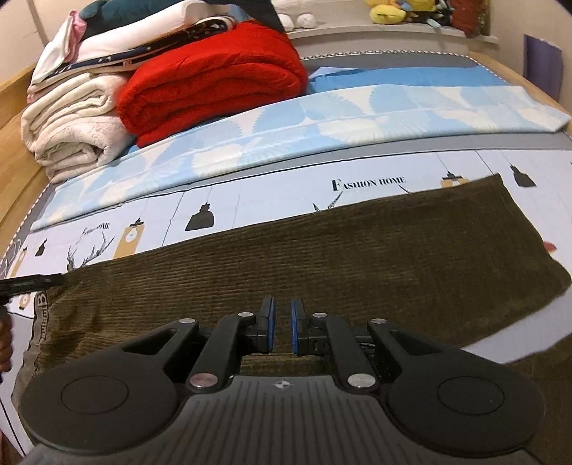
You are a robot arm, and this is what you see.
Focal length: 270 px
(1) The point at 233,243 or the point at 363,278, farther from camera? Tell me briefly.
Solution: The point at 233,243, by depth.
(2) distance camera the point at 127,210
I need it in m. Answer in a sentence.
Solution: Its depth is about 0.548 meters.
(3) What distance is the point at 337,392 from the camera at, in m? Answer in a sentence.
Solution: It's roughly 0.053 meters from the lens.
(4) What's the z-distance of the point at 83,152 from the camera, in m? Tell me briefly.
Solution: Around 0.738 meters.
